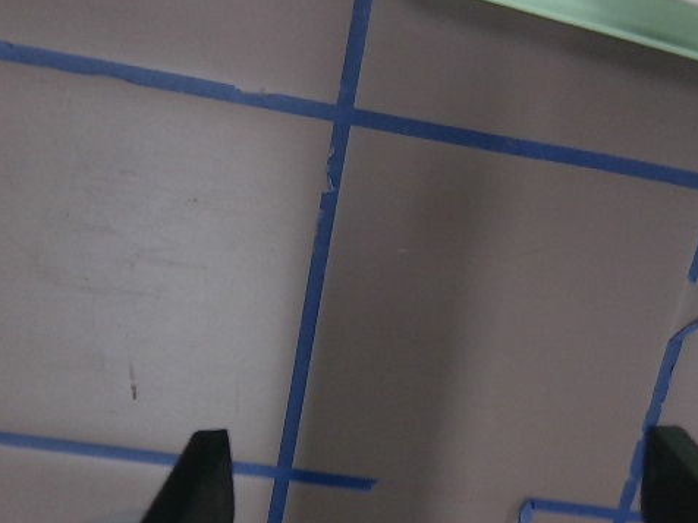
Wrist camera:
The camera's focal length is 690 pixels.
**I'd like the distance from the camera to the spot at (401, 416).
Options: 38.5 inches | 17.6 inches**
17.6 inches

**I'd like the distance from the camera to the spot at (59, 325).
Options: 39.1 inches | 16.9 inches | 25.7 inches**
16.9 inches

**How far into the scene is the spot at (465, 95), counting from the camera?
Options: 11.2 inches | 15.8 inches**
15.8 inches

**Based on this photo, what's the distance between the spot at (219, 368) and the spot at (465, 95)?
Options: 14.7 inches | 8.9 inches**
8.9 inches

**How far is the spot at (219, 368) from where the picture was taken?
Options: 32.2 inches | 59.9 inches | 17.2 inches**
17.2 inches

